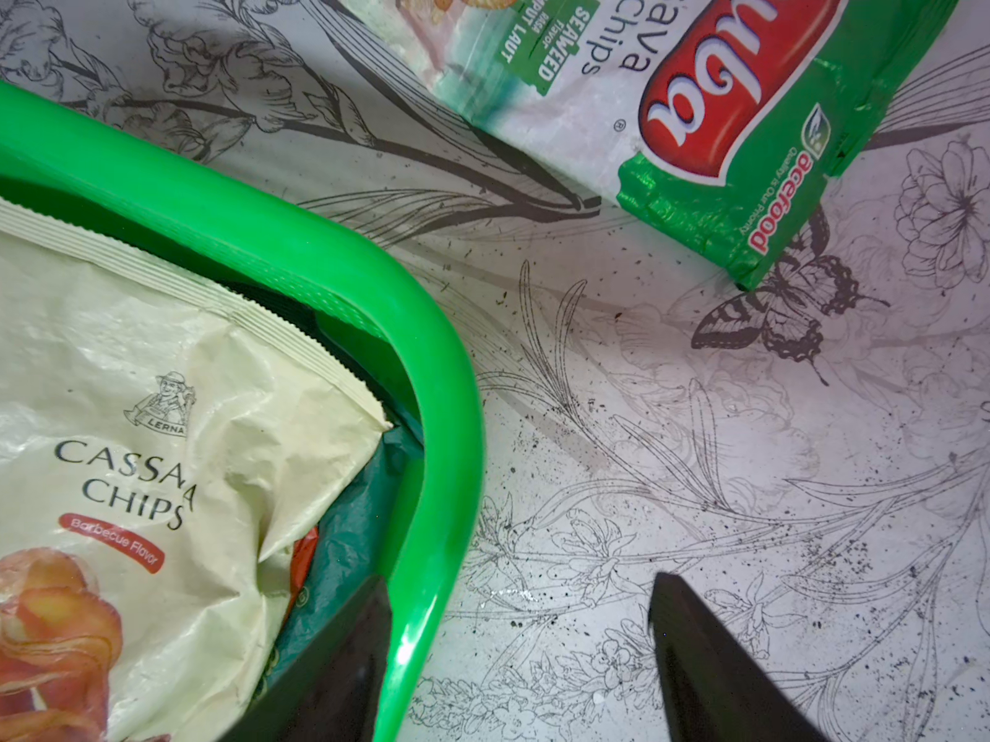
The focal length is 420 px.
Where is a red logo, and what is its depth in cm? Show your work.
Location: (750, 44)
Edge pixels: (685, 34), (776, 99)
Apparent size = sqrt((776 - 685)^2 + (99 - 34)^2) = 112 px
True size: about 4.9 cm
Distance from the camera = focal length * true size / apparent size = 420 * 4.9 / 112 = 18.4 cm
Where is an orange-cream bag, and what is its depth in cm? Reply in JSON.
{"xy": [156, 431], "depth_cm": 18.9}
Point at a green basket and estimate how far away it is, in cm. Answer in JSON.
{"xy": [107, 183], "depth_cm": 12.9}
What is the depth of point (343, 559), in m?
0.185
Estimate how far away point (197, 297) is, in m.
0.183
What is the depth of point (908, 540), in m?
0.200
